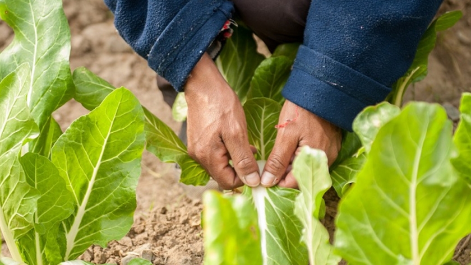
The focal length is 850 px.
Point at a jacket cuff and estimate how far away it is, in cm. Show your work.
Pixel: (330, 88)
Edges: (291, 73), (375, 103)
Size in the image = √((375 − 291)² + (103 − 73)²) = 89 px
Physical size ≈ 10.5 cm
Depth = focal length × physical size / size in the image = 850 × 10.5 / 89 = 100.3 cm
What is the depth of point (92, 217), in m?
0.991
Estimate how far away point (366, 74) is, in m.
0.998
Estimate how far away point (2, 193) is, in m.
0.949
